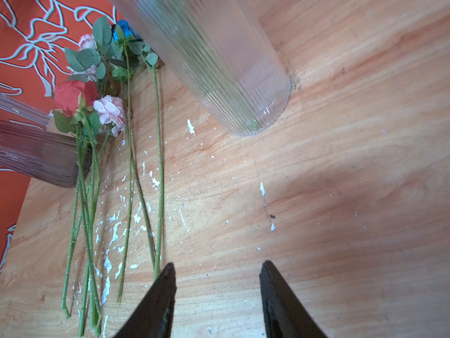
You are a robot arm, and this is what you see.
(1) If the camera turned toward the red rose at (68, 90) and badly overshot, from which edge of the view would the red rose at (68, 90) leave, left or right?
Solution: Right
(2) Which way should the gripper drift, left or right, to steer clear of the frilly pink bloom at (109, 105)?
Solution: Right
(3) Turning the photo 90 degrees so its right edge becomes the bottom, would the frilly pink bloom at (109, 105) be below or above the gripper?
Solution: Above
